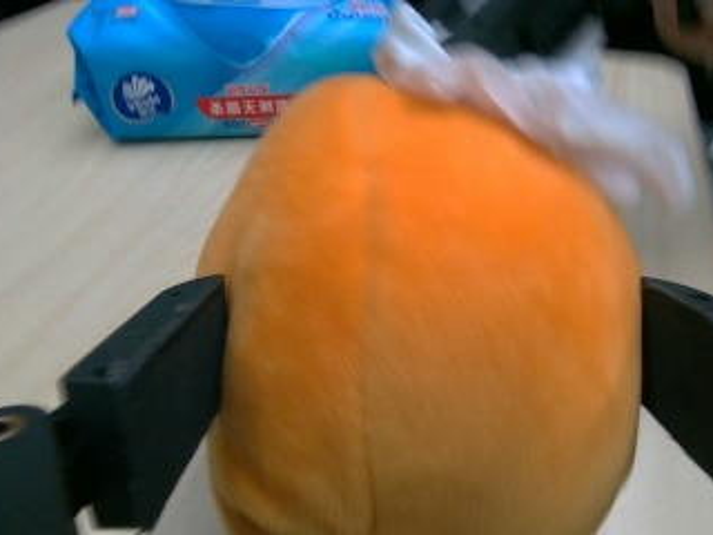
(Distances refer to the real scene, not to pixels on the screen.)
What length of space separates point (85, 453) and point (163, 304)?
26 millimetres

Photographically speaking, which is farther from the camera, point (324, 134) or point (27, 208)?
point (27, 208)

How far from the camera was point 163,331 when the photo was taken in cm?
7.1

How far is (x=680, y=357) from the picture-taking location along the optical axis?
79 mm

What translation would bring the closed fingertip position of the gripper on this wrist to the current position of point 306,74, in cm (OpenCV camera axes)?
(-4.5, -11.9, 16.9)

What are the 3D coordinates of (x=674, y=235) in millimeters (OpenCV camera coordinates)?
(162, -16, 235)

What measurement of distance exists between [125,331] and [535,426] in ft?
0.204

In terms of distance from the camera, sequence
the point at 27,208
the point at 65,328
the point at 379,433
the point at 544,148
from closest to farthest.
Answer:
1. the point at 379,433
2. the point at 544,148
3. the point at 65,328
4. the point at 27,208

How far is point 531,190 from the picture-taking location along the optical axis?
0.080m

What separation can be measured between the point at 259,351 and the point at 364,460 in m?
0.024

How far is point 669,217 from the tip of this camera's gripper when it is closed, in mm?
202

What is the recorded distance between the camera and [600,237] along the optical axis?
0.266ft

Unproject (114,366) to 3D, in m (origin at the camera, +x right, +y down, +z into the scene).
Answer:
(-0.030, 0.012, 0.062)

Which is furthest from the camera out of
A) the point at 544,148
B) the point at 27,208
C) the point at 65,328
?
the point at 27,208

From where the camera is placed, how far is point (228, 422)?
83 mm

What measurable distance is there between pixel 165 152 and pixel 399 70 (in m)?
0.252

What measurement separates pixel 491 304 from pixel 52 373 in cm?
19.3

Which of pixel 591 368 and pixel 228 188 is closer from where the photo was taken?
pixel 591 368

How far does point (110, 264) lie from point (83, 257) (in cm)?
1.6

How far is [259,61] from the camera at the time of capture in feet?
0.910

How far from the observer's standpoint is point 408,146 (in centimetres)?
8.3

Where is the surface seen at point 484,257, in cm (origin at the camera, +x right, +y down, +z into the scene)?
(2.0, -0.2, 7.4)

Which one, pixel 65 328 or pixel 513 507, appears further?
pixel 65 328

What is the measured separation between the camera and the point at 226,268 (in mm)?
94

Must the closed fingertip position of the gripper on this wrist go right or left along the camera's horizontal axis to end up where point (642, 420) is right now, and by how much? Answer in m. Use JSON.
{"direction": "right", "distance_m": 0.088}

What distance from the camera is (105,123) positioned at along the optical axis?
0.302 m

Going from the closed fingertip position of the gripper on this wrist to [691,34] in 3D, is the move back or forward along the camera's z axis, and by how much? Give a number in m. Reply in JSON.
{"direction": "forward", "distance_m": 0.044}
